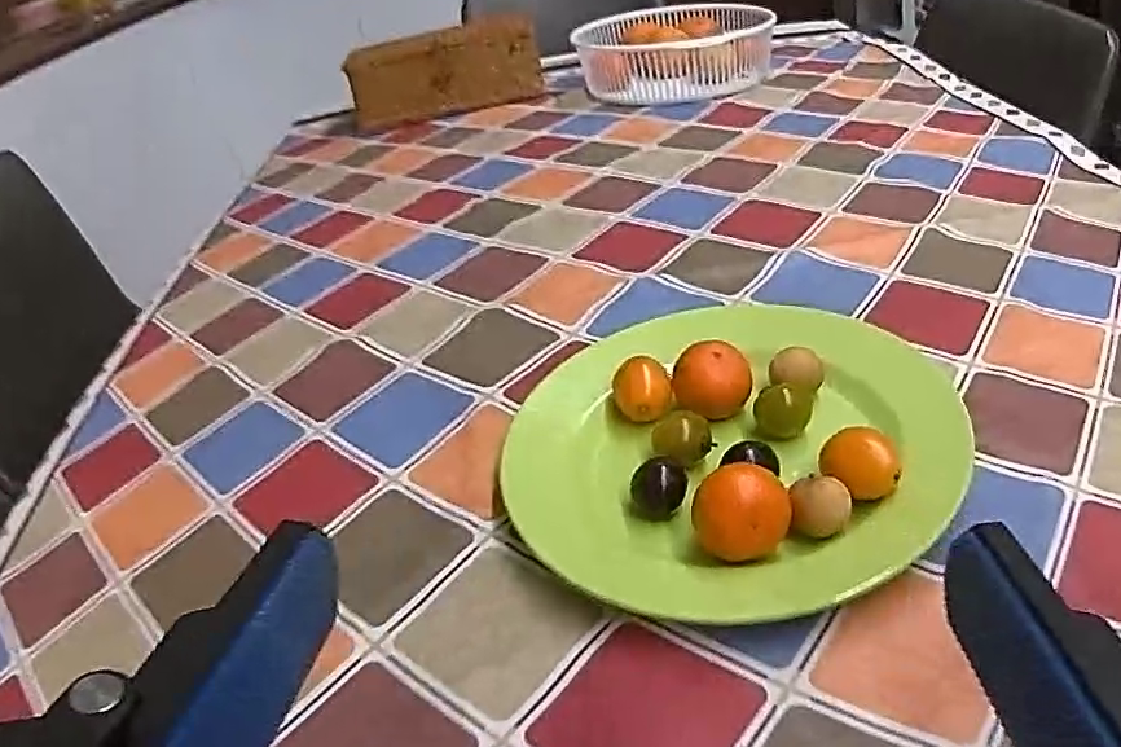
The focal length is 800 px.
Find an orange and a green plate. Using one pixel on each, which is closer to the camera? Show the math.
Orange: pixel (739, 506), depth ≈ 30.0 cm
Green plate: pixel (567, 460), depth ≈ 37.2 cm
Depths: 30.0 < 37.2
Answer: orange
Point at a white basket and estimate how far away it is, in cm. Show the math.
Position in the image: (632, 74)
Opposite edges: (581, 65), (772, 43)
Apparent size = √((772 - 581)² + (65 - 43)²) = 192 px
True size ≈ 23.2 cm
Distance = focal length · true size / apparent size = 800 · 23.2 / 192 = 96.7 cm
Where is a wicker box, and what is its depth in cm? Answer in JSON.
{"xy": [480, 62], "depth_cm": 97.4}
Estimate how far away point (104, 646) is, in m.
0.300
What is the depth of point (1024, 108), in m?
0.761
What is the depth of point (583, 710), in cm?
26.7
